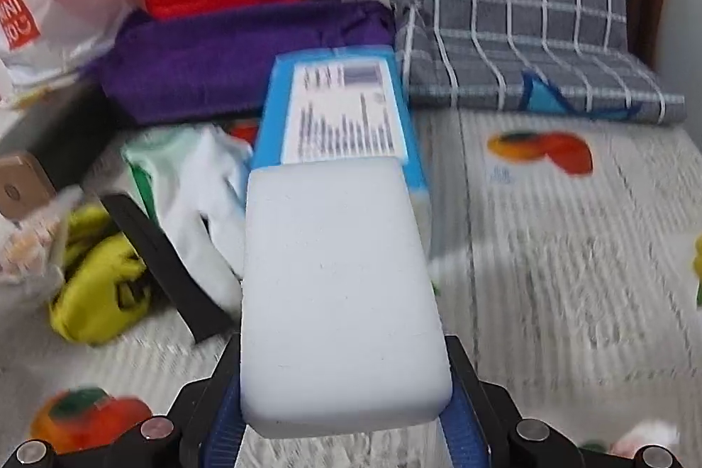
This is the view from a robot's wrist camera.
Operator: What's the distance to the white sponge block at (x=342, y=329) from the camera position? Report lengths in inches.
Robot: Its depth is about 3.9 in.
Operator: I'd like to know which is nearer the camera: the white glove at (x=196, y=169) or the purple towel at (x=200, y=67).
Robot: The white glove is closest.
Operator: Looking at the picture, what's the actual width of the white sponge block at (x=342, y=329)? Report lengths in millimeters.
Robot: Roughly 47 mm.
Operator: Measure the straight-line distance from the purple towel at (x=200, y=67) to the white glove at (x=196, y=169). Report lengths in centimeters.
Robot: Around 25.1 cm, point to point.
